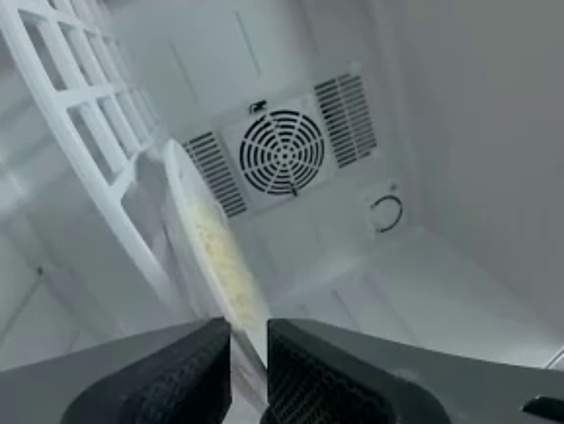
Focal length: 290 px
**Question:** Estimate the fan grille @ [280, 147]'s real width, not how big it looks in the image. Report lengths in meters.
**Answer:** 0.082 m

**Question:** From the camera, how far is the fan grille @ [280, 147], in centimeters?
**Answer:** 26.1 cm

